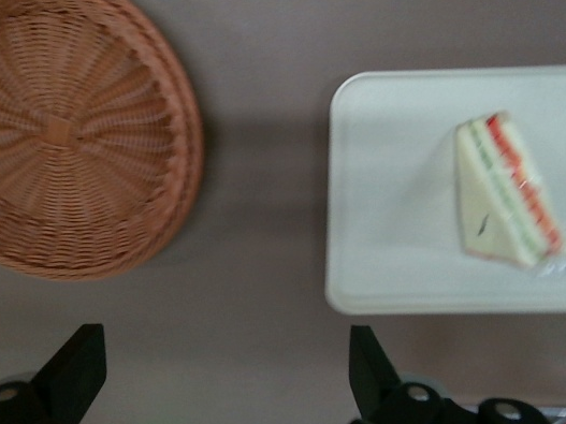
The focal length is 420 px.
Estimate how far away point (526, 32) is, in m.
0.377
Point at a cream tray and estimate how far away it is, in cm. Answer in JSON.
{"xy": [388, 203], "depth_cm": 43.8}
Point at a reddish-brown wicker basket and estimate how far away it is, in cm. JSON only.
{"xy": [45, 116], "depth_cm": 40.9}
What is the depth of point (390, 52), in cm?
38.7
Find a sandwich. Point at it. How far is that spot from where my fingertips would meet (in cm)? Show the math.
Where the fingertips would meet: at (230, 330), depth ≈ 16.3 cm
Sandwich: at (508, 192), depth ≈ 36.9 cm
Ahead = object depth - fingertip depth = 36.9 - 16.3 = 20.6 cm
Right of the fingertips ≈ 23.2 cm
Down from the fingertips ≈ -5.6 cm
Straight-line distance = sqrt(ahead^2 + right^2 + down^2) = sqrt(20.6^2 + 23.2^2 + (-5.6)^2) = 31.5 cm
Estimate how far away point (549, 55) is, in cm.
38.2
